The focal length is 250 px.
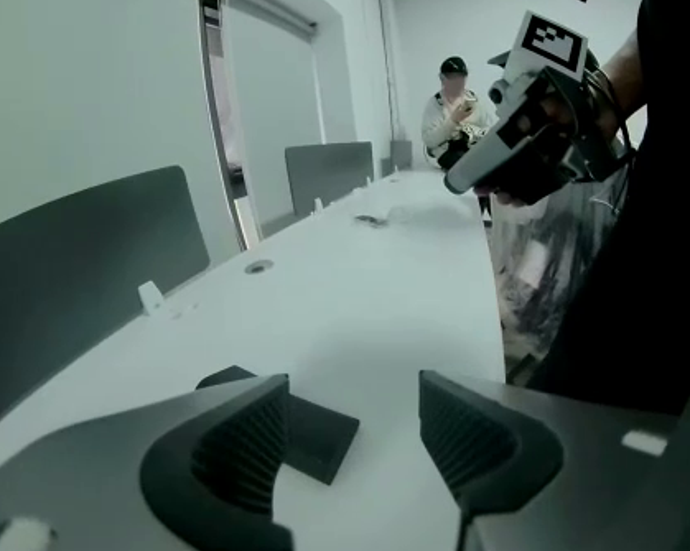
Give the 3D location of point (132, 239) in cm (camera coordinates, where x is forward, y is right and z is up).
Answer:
(38.1, -39.1, 6.1)

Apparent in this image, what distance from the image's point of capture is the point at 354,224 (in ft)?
2.445

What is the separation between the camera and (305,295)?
430 mm

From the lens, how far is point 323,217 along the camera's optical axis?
2.743ft

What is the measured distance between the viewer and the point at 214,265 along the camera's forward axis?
2.497 ft

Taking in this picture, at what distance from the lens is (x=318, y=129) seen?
4.283 feet

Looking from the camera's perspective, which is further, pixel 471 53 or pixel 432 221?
pixel 471 53

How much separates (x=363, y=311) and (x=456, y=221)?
492mm

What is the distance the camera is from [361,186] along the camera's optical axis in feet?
4.133

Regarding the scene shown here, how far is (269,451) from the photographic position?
0.265ft

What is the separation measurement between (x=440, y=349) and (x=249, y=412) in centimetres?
26.7

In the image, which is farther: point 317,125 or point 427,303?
point 317,125

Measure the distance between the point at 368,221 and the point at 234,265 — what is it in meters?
0.412

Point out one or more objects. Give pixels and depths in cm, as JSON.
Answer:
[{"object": "case", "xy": [323, 435], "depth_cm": 18.9}]

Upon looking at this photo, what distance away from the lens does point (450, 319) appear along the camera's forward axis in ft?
1.084

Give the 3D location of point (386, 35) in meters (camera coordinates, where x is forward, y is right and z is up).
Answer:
(1.726, 0.350, 2.260)

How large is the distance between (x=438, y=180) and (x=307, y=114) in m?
0.865

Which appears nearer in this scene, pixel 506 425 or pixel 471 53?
pixel 506 425
